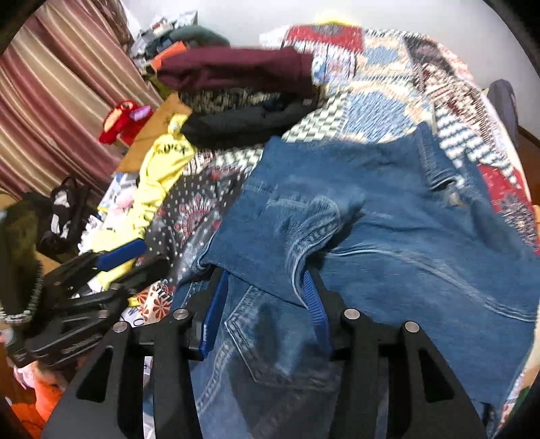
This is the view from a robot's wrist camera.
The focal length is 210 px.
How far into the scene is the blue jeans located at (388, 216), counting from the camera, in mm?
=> About 199 millimeters from the camera.
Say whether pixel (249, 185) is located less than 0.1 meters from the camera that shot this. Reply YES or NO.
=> NO.
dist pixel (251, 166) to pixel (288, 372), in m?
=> About 0.338 meters, straight-line.
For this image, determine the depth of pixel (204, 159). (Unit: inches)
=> 17.5 inches, roughly.
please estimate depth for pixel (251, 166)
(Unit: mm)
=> Looks like 380 millimeters.
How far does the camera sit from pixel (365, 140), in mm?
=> The camera is 276 millimeters from pixel (365, 140).
